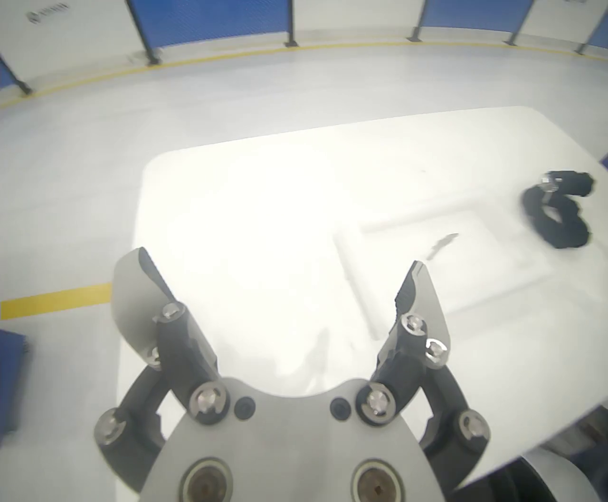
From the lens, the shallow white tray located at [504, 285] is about thirty-one centimetres away.
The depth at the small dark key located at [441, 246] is thirty-four centimetres.
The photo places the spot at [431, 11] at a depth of two hundred thirty-eight centimetres.
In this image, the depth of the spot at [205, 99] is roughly one hundred ninety-five centimetres.
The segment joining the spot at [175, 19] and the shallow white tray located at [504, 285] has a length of three hundred forty-four centimetres.
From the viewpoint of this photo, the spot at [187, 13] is two hundred fourteen centimetres away.
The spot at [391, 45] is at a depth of two hundred forty-seven centimetres.
